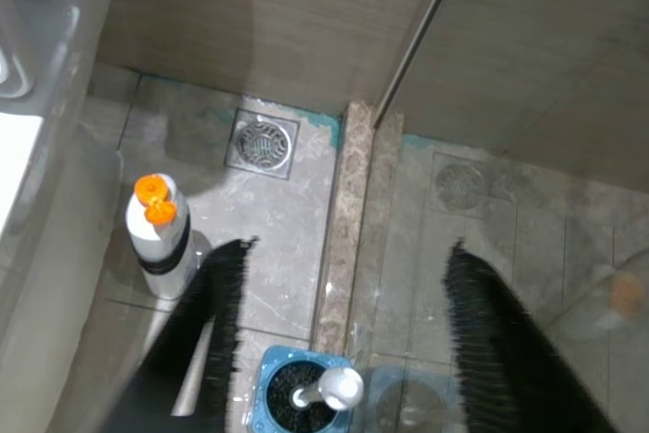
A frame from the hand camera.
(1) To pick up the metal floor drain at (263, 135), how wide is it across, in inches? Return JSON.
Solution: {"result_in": 3.8}
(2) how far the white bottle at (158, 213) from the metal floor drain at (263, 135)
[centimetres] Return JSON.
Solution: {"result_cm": 39.1}
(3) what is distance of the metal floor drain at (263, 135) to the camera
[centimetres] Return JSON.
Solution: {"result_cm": 85.4}
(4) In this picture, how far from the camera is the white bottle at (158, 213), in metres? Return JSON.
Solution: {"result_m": 0.510}
